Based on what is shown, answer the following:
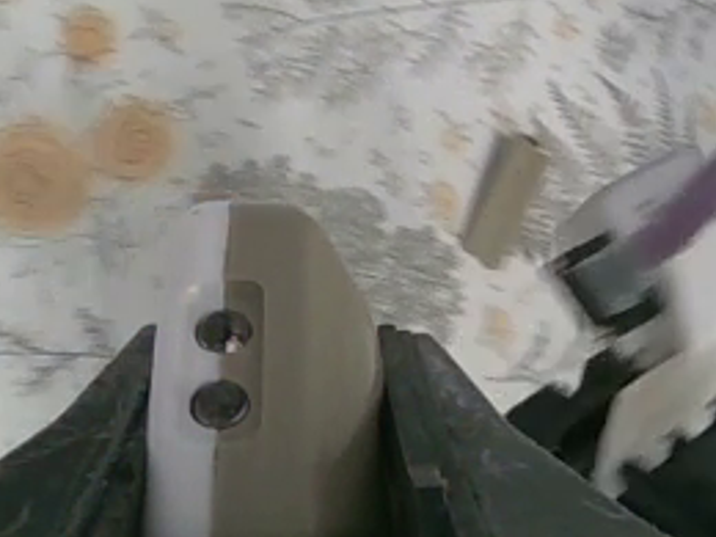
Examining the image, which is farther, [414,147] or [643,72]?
[643,72]

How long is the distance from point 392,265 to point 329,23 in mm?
100

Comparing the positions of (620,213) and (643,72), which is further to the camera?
(643,72)

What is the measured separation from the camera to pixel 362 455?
0.357ft

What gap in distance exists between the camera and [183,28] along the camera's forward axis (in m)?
0.426

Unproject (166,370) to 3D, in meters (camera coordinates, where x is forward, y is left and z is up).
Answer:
(0.106, 0.017, -0.009)

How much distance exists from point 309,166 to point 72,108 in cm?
9.8

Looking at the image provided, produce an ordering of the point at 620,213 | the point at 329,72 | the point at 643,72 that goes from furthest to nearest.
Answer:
the point at 643,72 > the point at 329,72 > the point at 620,213

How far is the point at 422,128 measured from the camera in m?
0.490

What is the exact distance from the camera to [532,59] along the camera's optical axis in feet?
1.738

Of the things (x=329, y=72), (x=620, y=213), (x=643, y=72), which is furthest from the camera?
(x=643, y=72)

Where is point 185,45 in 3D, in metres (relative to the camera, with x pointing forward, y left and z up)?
(0.426, 0.063, 0.082)

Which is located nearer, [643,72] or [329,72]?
[329,72]

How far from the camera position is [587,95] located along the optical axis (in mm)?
550

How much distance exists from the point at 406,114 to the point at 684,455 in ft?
0.708

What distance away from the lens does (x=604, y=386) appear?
0.311 m

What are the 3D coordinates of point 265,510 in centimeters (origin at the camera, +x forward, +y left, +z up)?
(9.9, 0.8, -2.0)

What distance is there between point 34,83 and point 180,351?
1.008 ft

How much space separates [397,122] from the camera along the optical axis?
482 mm

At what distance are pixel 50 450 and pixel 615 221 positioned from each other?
0.189 metres

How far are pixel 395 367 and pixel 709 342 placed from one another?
0.548 feet

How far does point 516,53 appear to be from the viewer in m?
0.524

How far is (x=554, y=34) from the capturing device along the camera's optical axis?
53.8 cm
